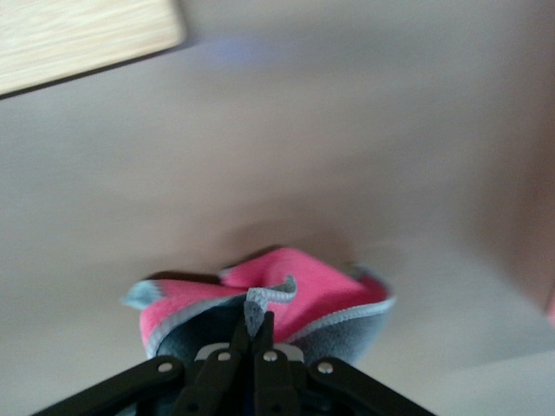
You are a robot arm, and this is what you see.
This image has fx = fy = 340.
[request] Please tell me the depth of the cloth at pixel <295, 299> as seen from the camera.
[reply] 18.5 cm.
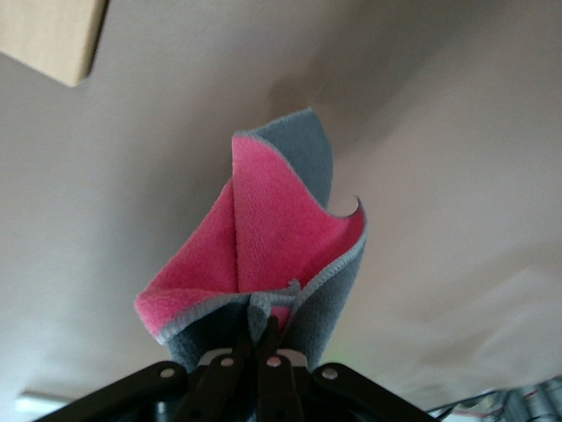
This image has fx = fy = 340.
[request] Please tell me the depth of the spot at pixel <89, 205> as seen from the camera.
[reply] 36.8 cm.
